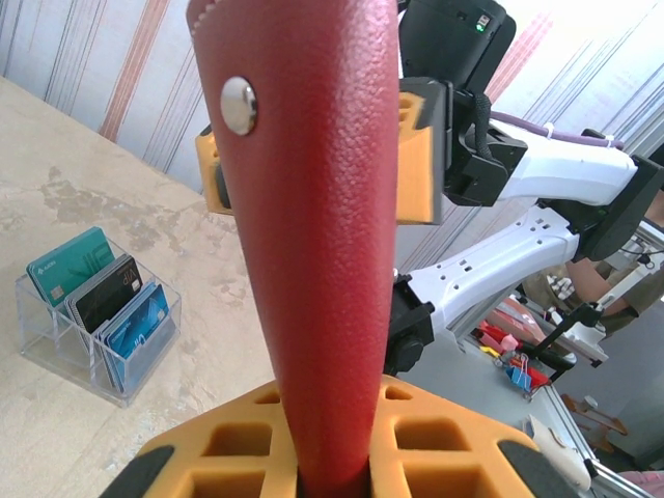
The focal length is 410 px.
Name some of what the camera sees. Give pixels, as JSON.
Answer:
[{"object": "clear stand", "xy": [52, 353]}]

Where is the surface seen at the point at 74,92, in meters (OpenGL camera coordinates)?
(-0.445, 0.269, -0.702)

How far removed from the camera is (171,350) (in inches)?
16.05

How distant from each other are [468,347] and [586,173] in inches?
20.17

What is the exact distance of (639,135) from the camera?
65.8 centimetres

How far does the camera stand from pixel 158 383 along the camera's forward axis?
0.370 m

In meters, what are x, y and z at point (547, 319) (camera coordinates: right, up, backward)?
(0.694, -0.230, -1.271)

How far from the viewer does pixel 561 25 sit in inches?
23.99

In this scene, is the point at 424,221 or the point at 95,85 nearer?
the point at 424,221

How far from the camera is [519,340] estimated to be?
92.3cm

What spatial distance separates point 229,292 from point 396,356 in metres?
0.234

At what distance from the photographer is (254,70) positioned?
44 mm

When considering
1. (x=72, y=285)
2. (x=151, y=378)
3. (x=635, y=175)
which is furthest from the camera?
(x=635, y=175)

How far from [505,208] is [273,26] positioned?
2.509 ft

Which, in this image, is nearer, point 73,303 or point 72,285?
point 73,303

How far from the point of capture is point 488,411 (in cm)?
66.4

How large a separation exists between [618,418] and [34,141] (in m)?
3.219

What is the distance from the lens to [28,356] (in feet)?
1.061
